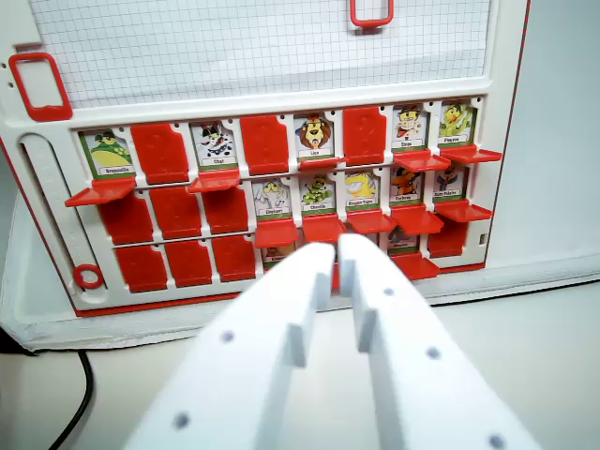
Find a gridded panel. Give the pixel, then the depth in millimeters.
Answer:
[262,42], 181 millimeters

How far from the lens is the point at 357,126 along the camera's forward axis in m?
0.203

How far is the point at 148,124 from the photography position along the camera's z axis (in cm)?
19.1

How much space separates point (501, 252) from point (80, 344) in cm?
33.9

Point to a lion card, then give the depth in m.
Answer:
(314,136), 0.211 m

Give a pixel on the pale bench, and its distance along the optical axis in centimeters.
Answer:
(534, 347), 25.4 centimeters

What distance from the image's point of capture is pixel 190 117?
19.0 centimetres

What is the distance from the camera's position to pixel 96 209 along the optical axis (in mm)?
207

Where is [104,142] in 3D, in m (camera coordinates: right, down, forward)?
(-0.118, -0.042, 0.195)

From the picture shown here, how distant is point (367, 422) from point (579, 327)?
0.627ft

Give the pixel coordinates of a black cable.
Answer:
(88,386)

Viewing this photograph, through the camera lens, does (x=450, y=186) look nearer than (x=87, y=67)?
No

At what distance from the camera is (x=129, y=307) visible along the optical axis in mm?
240

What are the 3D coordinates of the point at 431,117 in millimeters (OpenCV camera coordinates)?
(84, -61, 209)

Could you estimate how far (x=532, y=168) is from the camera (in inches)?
10.00

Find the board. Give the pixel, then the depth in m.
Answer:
(506, 141), 0.220 m

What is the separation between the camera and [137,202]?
8.24 inches

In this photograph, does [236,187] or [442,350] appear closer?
[442,350]

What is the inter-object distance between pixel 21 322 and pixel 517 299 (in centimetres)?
39.0

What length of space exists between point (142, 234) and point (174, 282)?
42mm

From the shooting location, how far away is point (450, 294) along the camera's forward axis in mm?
263
